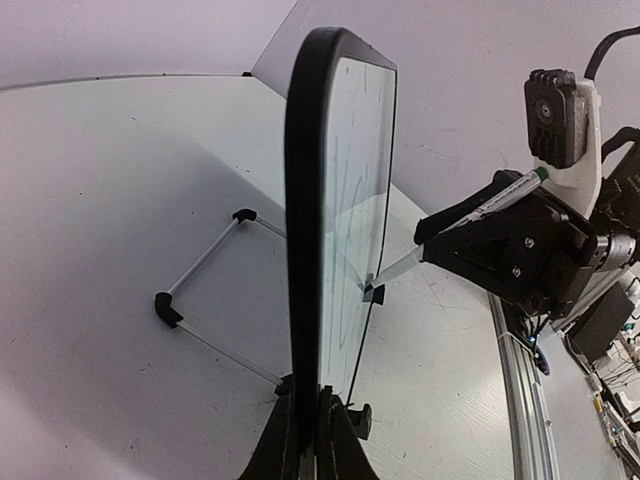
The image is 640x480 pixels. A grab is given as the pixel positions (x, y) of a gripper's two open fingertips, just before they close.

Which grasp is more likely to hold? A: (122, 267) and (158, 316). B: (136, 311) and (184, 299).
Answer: B

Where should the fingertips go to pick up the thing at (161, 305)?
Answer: [[150, 286], [189, 336]]

